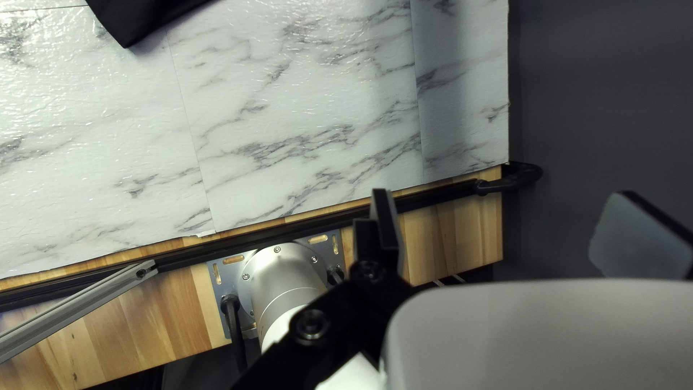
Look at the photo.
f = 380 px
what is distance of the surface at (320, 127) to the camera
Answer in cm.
50.3 centimeters
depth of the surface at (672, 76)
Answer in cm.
42.1 centimeters
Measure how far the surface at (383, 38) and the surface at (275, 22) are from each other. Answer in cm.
14.2 centimeters
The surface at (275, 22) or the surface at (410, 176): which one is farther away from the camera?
the surface at (410, 176)
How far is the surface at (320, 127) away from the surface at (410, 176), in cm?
15.6 centimeters
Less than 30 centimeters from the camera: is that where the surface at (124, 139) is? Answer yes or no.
no
